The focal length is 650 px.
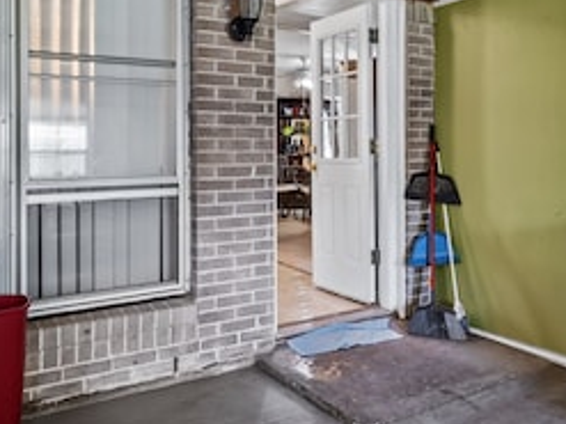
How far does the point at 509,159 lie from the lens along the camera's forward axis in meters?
3.84

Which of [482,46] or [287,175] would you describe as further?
[287,175]

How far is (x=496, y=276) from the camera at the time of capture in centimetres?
401

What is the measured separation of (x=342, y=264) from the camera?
500 cm

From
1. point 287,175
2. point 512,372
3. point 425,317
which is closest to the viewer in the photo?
point 512,372

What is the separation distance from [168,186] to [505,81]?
2063 millimetres

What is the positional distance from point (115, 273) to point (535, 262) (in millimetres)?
2316

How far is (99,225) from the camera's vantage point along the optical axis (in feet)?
11.9

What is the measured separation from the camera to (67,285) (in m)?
3.59

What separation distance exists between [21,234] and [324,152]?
2388mm

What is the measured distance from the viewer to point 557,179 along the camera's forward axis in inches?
138

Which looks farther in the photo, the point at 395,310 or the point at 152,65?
the point at 395,310

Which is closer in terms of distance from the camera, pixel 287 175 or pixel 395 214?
pixel 395 214

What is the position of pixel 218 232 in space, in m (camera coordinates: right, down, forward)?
(-0.32, 0.10, 3.82)

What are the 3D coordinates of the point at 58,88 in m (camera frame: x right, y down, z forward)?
(-1.05, -0.62, 3.47)

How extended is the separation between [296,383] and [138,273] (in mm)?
1023

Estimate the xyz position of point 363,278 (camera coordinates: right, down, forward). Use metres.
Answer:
(0.60, 0.47, 4.74)

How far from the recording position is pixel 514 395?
3.17 metres

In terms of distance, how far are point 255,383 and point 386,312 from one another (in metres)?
1.21

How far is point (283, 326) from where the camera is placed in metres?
4.42

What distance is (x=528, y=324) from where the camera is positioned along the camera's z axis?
149 inches

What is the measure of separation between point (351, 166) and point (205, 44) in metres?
1.54

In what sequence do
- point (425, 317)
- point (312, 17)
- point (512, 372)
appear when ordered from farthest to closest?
point (312, 17), point (425, 317), point (512, 372)
